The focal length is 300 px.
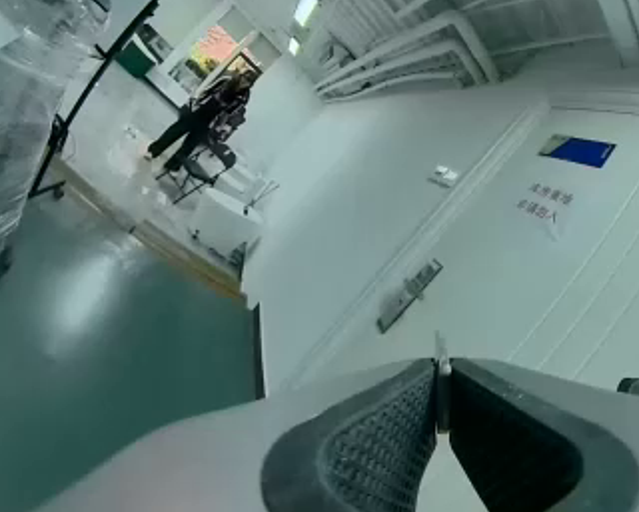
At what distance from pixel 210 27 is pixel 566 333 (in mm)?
5653

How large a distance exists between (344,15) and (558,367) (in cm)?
367.7

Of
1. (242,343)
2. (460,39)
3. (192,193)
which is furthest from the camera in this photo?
(192,193)

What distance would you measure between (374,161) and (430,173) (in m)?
0.77

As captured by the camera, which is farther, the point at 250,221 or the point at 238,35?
the point at 238,35

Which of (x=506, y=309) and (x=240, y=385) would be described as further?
(x=240, y=385)

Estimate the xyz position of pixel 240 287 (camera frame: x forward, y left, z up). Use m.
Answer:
(2.938, 0.723, -0.284)

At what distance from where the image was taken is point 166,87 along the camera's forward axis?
4608mm

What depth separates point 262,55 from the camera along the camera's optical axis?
448.8cm

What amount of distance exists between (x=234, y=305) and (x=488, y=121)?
2086 millimetres

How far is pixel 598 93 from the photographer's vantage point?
0.73 metres

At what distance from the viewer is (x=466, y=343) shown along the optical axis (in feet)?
2.66

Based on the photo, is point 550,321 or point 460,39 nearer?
point 550,321

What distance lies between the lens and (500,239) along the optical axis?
88.1cm

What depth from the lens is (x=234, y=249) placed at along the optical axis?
3.42 meters

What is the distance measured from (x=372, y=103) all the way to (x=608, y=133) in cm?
301.5

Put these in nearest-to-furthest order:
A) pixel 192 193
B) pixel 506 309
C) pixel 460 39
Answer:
pixel 506 309 → pixel 460 39 → pixel 192 193

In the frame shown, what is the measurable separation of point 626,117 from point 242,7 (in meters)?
5.35

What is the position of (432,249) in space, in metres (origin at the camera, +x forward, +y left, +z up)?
(1.147, -0.439, 0.022)

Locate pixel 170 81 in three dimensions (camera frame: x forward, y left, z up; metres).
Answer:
(4.555, 2.566, 2.641)

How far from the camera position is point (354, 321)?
1296 millimetres

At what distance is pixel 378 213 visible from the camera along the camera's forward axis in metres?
1.67

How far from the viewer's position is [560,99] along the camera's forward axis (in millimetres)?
913
